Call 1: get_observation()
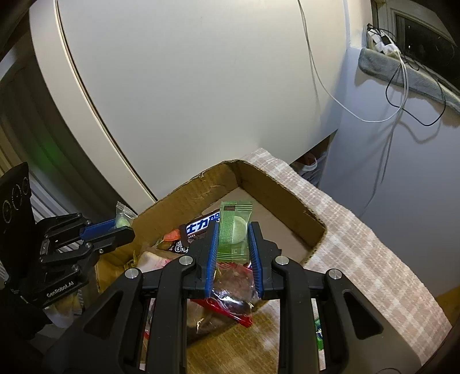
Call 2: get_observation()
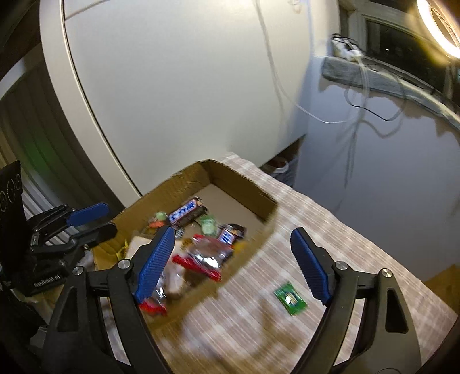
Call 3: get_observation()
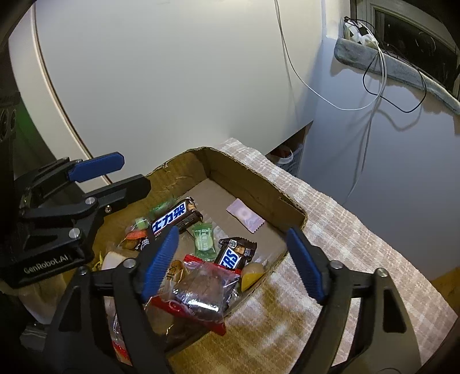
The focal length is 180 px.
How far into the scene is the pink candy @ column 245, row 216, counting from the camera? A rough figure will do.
The photo places the pink candy @ column 245, row 216 at a depth of 8 inches.
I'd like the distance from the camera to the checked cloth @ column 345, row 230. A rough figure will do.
The distance between the lens and the checked cloth @ column 345, row 230 is 7 inches.
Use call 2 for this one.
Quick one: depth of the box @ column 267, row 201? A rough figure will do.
The box @ column 267, row 201 lies at roughly 9 inches from the camera.
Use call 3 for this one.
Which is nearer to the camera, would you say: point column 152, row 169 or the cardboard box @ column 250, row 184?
Between point column 152, row 169 and the cardboard box @ column 250, row 184, the lens is nearest to the cardboard box @ column 250, row 184.
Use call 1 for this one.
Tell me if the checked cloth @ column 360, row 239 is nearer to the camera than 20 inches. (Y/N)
Y
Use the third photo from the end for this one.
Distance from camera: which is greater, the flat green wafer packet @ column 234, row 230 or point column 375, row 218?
Of the flat green wafer packet @ column 234, row 230 and point column 375, row 218, the more remote from the camera is point column 375, row 218.
